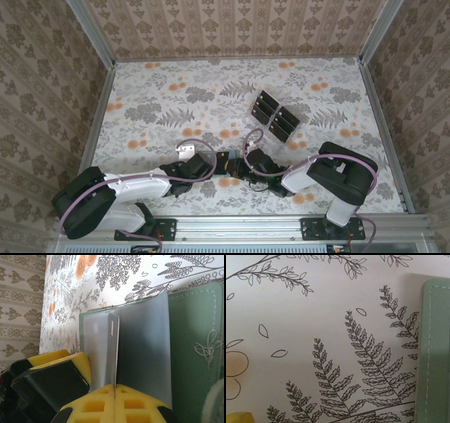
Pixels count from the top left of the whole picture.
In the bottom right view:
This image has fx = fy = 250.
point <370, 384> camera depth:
0.101 m
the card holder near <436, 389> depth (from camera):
0.090 m
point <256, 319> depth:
0.111 m
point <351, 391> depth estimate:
0.102 m
